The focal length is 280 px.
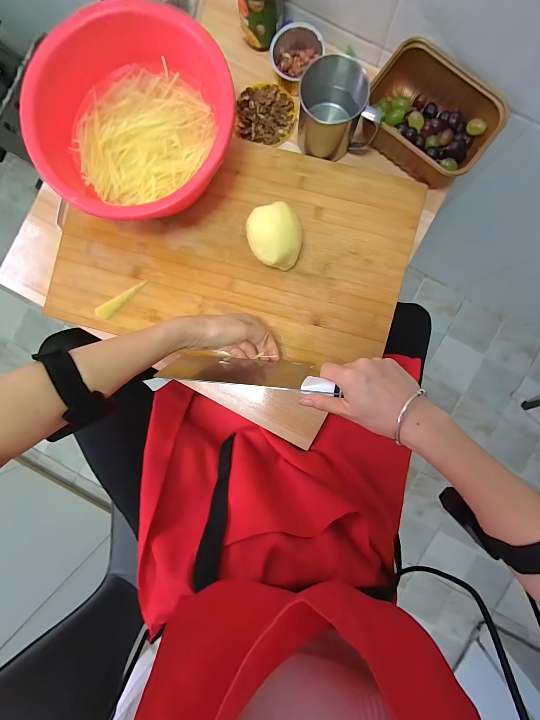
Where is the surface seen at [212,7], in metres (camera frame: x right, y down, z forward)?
(-0.094, -0.578, 0.460)

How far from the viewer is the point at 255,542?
0.330 meters

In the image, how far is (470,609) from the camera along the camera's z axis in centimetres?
93.1

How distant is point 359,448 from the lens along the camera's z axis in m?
0.441

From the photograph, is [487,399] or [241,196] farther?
[487,399]

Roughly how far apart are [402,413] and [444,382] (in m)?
0.833

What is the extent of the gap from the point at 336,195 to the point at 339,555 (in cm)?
49.5

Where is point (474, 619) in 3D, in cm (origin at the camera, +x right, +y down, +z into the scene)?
(67.0, 85.2, 92.1)

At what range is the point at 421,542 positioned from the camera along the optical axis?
964 mm

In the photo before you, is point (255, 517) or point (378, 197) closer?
point (255, 517)

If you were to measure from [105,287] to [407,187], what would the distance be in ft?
1.623

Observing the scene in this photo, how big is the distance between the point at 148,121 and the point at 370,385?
47.8 centimetres

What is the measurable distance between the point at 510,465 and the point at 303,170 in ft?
3.597

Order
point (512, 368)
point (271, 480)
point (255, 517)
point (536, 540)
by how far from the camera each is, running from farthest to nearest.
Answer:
point (512, 368) > point (271, 480) > point (255, 517) > point (536, 540)

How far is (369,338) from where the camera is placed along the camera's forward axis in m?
0.433

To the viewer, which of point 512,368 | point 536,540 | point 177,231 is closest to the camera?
point 536,540

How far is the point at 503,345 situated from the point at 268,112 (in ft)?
3.171

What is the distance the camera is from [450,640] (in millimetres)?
960

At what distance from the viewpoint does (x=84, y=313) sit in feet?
1.418

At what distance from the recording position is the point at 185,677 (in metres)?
0.178

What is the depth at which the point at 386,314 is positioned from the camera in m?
0.435

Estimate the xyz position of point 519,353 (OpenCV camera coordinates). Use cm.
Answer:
(80.5, -2.2, 90.7)

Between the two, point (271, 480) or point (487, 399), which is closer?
point (271, 480)
